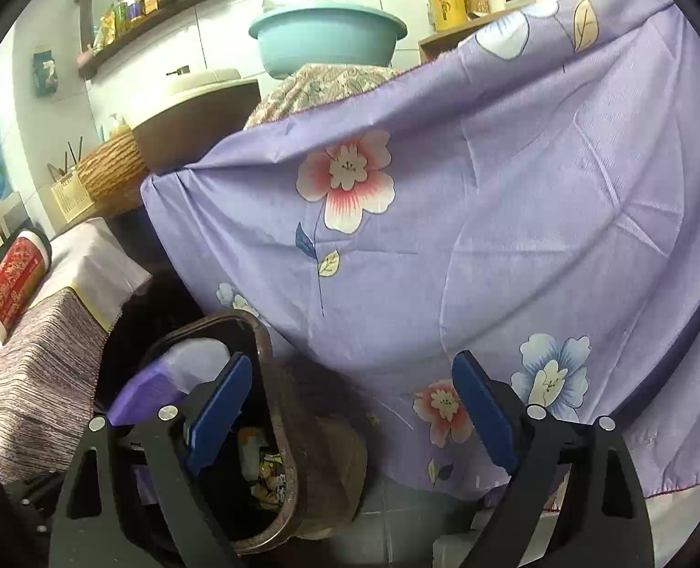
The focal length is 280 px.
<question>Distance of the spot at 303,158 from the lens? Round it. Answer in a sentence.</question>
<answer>From the lens, the spot at 303,158 is about 39 centimeters away.</answer>
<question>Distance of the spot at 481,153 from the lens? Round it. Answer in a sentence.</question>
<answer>From the lens, the spot at 481,153 is about 23 centimeters away.</answer>
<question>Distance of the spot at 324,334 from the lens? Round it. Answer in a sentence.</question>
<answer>From the lens, the spot at 324,334 is about 44 centimeters away.</answer>
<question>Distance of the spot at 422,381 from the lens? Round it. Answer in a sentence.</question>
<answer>From the lens, the spot at 422,381 is about 40 centimeters away.</answer>
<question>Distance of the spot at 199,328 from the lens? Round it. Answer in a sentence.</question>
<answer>From the lens, the spot at 199,328 is about 36 centimeters away.</answer>
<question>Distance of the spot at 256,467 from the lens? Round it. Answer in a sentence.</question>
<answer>From the lens, the spot at 256,467 is about 41 centimeters away.</answer>
